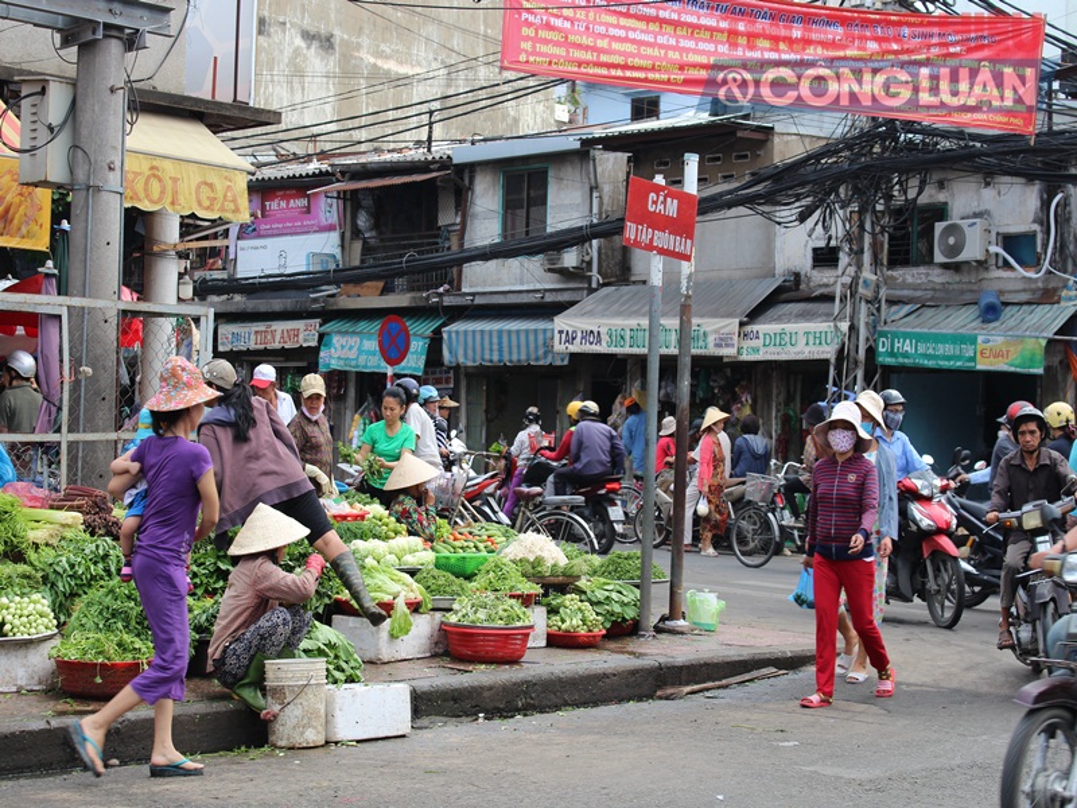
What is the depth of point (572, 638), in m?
8.99
